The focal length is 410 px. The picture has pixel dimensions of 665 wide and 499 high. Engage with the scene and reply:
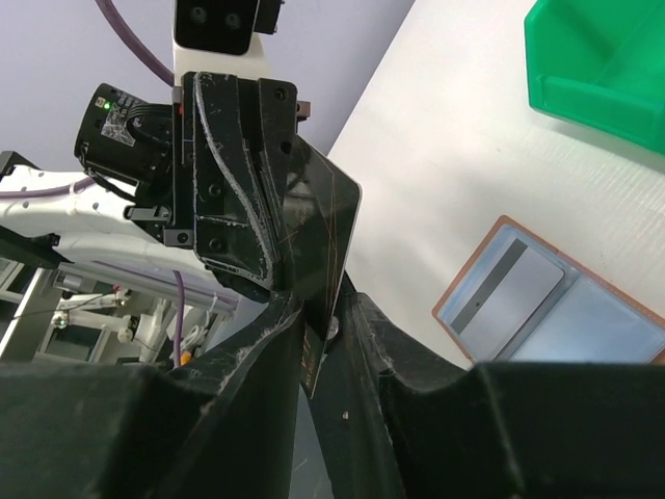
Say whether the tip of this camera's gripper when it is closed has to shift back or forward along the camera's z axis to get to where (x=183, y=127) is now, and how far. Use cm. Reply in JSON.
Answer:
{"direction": "forward", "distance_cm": 6.8}

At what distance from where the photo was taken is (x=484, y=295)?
312mm

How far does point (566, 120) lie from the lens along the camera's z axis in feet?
0.916

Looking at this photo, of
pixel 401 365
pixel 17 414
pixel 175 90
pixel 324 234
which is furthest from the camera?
pixel 175 90

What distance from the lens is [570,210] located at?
0.281 metres

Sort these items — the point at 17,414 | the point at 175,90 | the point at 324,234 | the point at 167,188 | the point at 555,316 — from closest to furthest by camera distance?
the point at 17,414 < the point at 324,234 < the point at 175,90 < the point at 555,316 < the point at 167,188

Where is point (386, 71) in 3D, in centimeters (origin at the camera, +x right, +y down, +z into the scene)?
(8.7, -27.0, 62.7)

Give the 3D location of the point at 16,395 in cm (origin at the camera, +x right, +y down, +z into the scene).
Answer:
(-2.4, 1.2, 3.1)

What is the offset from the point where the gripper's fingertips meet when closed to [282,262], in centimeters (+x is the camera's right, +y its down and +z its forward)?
(-1.7, -1.2, 1.8)

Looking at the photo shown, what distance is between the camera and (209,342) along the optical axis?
0.927 meters

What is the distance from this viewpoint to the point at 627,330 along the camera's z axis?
0.224m

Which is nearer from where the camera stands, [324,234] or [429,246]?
[324,234]

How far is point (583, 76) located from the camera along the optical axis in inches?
11.52

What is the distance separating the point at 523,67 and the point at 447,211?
14.8 centimetres

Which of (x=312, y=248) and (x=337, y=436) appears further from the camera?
(x=337, y=436)

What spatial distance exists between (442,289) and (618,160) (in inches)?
6.38

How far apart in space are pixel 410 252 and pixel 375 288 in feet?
0.198

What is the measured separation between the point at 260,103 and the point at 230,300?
25.93 inches

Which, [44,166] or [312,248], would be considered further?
[44,166]

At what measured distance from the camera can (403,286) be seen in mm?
408

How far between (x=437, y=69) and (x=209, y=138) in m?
0.391

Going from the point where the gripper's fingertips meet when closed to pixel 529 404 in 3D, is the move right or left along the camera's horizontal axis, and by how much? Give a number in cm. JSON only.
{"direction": "right", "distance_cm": 1.8}

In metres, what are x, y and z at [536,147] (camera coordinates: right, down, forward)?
(0.167, -0.080, 0.326)

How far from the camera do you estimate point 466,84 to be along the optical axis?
437mm

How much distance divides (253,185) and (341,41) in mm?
583

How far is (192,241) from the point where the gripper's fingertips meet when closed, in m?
0.114

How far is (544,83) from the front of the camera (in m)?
0.287
